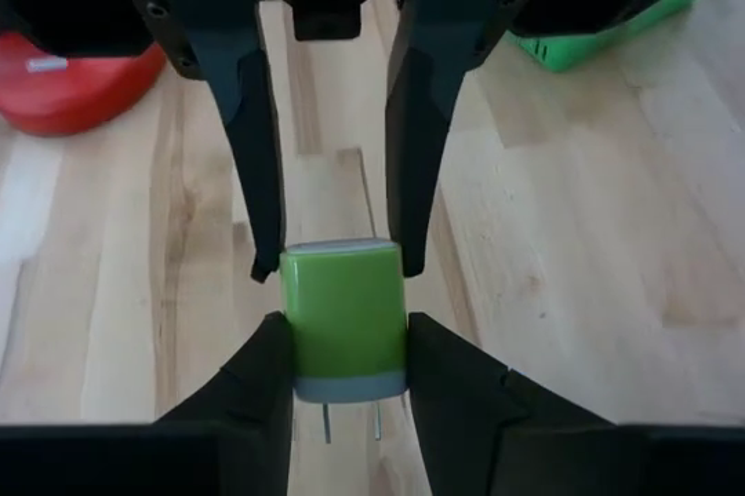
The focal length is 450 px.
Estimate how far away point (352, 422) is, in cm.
22.1
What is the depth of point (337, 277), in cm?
9.5
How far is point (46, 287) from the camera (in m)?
0.282
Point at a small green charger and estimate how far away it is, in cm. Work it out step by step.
Pixel: (344, 310)
Endpoints: (293, 326), (405, 315)
Apparent size = sqrt((405 - 293)**2 + (326 - 315)**2) = 113 px
Actual size ~ 2.5 cm
Depth = focal length * actual size / apparent size = 450 * 2.5 / 113 = 10.0 cm
